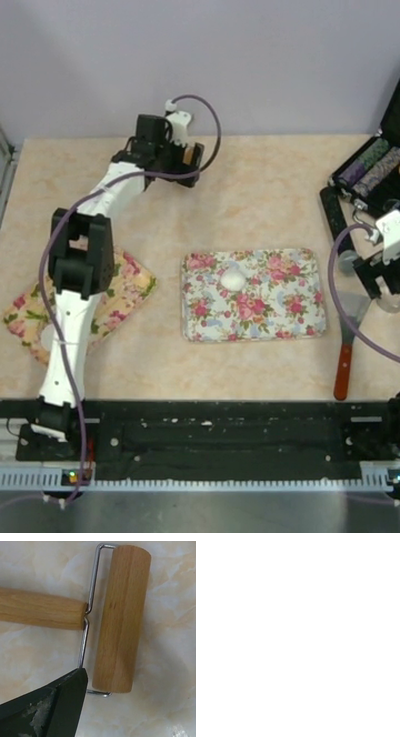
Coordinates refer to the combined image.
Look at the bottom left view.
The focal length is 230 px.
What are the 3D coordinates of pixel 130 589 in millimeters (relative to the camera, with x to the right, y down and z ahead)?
(23, -36, 162)

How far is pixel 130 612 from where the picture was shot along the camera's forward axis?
0.16 m

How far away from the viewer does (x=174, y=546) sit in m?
0.18

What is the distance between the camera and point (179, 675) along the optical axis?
0.17 meters

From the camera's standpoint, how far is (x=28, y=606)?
17.5 centimetres

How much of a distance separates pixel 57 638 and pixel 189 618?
11.0cm

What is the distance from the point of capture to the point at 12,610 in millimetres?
177

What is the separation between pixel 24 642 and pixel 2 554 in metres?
0.07

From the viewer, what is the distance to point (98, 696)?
0.19 metres

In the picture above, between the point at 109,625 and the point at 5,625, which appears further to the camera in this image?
the point at 5,625

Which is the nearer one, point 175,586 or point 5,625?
point 175,586

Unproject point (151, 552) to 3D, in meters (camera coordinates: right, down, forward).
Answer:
(0.045, -0.072, 0.184)

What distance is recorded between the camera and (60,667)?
7.67 inches

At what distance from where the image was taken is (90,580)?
0.636 feet

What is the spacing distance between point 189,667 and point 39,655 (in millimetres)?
123

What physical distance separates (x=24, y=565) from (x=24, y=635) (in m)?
0.06

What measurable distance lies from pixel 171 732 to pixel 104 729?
54 millimetres

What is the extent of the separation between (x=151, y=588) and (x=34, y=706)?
0.432ft

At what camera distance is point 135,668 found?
0.18 m

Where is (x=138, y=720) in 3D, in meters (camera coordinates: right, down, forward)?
(0.033, 0.066, 0.179)

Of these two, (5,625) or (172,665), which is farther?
(5,625)
